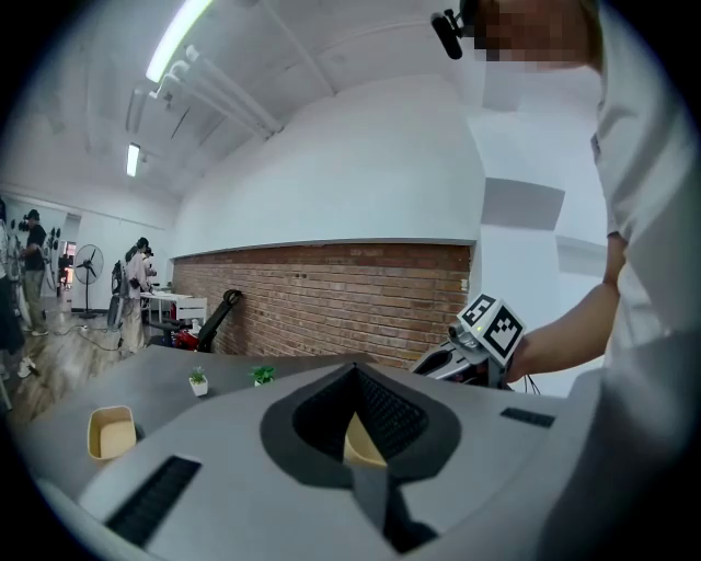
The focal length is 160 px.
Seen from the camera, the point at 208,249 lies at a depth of 173 cm.
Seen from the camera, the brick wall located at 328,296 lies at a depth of 112 cm.
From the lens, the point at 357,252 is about 106 cm away.
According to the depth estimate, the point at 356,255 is 106 cm from the camera.
